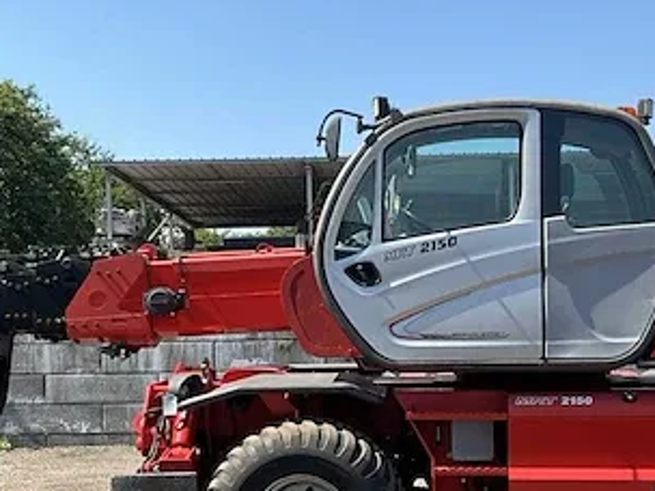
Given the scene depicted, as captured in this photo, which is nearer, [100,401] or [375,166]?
[375,166]

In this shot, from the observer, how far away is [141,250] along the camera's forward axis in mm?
7292

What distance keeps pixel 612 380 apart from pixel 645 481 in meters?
0.61

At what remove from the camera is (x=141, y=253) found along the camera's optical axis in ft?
23.8

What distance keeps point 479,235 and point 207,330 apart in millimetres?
1888

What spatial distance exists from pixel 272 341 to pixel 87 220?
40544 millimetres

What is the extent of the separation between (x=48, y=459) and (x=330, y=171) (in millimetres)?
13057

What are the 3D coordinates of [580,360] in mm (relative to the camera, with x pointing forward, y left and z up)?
(6175, -1377, -626)

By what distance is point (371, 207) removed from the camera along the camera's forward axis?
20.9ft

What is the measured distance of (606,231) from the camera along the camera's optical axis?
6132 mm

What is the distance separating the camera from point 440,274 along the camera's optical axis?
245 inches

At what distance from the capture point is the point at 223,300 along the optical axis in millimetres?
7046

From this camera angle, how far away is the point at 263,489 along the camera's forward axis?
6193 mm

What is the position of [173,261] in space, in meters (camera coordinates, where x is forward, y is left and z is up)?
(7.14, 0.95, -0.10)

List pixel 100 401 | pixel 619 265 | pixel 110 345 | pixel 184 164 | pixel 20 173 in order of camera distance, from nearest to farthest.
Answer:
pixel 619 265, pixel 110 345, pixel 100 401, pixel 184 164, pixel 20 173

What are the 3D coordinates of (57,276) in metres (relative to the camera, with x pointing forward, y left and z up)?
(7.36, 1.71, -0.20)

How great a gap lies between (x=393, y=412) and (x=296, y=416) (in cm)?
57

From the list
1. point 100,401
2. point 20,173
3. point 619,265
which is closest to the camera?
point 619,265

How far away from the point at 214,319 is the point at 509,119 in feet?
7.18

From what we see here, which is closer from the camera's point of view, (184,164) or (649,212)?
(649,212)

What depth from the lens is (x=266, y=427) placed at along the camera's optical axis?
6.65 m

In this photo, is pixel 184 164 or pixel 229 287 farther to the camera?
pixel 184 164

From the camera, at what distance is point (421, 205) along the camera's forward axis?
635 centimetres
